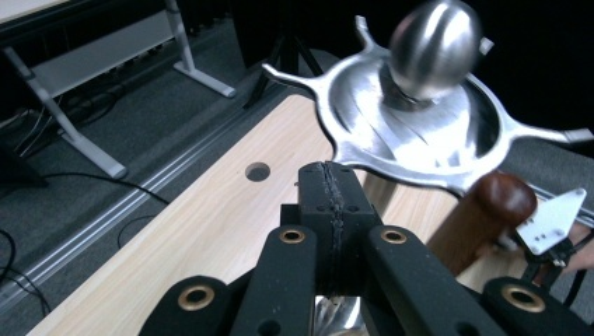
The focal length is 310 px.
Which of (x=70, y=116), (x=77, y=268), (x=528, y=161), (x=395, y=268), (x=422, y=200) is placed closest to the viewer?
(x=395, y=268)

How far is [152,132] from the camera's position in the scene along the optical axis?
1611 millimetres

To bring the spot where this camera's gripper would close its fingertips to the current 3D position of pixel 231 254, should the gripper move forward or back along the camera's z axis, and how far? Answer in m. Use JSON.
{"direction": "forward", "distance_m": 0.387}

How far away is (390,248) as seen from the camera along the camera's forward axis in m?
0.068

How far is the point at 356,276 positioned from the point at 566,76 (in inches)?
59.39

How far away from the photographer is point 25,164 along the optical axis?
115.1cm

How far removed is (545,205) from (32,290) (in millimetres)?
1536

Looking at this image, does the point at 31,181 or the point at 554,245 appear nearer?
the point at 554,245

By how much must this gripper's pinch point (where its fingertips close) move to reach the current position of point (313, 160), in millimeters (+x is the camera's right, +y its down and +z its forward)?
(23, -24, 517)

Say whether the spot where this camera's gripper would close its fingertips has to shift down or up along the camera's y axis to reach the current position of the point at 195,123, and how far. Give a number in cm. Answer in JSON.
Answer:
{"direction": "up", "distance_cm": 25.0}

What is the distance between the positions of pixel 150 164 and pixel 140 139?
0.197 m

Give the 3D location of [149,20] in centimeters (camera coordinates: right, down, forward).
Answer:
(-79.1, -79.1, 161.4)

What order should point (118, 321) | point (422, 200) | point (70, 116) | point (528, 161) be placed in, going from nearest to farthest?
point (118, 321) → point (422, 200) → point (528, 161) → point (70, 116)

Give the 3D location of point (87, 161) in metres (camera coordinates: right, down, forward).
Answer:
(-1.033, -0.032, 1.486)

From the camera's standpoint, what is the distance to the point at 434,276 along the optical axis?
58 mm

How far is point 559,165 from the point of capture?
1.440 metres

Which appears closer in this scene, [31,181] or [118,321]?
[118,321]

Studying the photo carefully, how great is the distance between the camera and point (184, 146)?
5.105 feet

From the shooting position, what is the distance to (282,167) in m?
0.616

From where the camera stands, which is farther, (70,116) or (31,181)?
(70,116)

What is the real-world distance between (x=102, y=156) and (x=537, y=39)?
1.899 m

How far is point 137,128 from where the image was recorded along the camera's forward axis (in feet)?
5.345

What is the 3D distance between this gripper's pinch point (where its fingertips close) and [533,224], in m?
0.403

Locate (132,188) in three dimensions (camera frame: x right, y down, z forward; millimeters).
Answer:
(-760, 93, 1396)

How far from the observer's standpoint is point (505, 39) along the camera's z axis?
1.179 meters

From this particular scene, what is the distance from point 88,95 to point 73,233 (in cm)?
93.6

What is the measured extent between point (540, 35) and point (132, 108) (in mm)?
1941
